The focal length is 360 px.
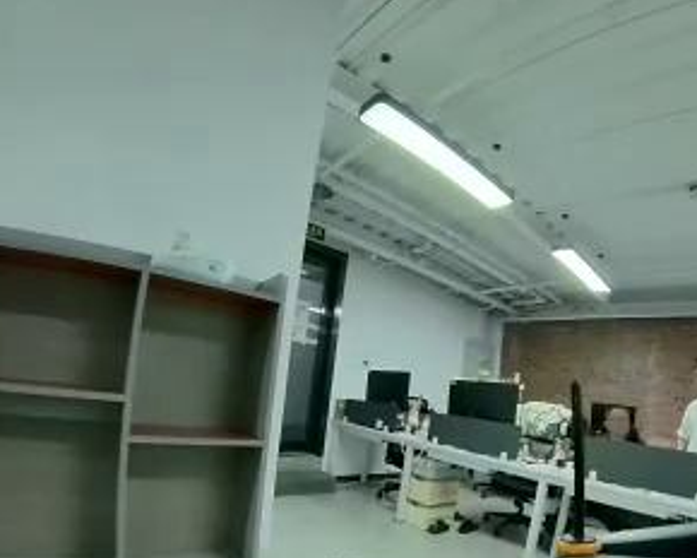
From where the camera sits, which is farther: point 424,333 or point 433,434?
point 424,333

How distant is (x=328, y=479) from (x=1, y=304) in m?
3.52

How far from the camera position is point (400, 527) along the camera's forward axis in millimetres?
2471

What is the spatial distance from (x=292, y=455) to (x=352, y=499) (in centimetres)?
82.8

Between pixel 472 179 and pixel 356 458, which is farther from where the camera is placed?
pixel 356 458

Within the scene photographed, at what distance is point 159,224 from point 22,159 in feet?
0.97

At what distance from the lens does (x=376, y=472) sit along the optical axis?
388.6cm

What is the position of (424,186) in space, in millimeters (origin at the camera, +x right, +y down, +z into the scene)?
(632, -792, 3158)

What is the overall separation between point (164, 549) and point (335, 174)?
2700mm

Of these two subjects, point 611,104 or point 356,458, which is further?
point 356,458

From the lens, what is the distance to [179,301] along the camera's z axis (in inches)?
27.38

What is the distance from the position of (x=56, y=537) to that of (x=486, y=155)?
120.38 inches

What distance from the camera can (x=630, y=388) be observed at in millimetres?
3913

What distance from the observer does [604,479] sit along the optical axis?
5.313 ft

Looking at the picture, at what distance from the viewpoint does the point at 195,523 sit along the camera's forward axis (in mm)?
599

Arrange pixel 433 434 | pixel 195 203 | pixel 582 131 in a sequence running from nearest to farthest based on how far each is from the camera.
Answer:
pixel 195 203, pixel 582 131, pixel 433 434

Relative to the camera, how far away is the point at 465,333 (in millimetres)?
5172

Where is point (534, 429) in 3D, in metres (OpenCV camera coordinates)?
(1.743, 1.285, 2.942)

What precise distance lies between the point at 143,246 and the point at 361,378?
11.921 feet

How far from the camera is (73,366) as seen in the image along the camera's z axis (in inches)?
21.71

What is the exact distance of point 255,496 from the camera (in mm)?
601

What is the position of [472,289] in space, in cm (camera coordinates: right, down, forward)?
(167.3, 10.2, 490.6)

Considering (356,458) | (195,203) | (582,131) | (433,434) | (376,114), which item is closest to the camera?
(195,203)
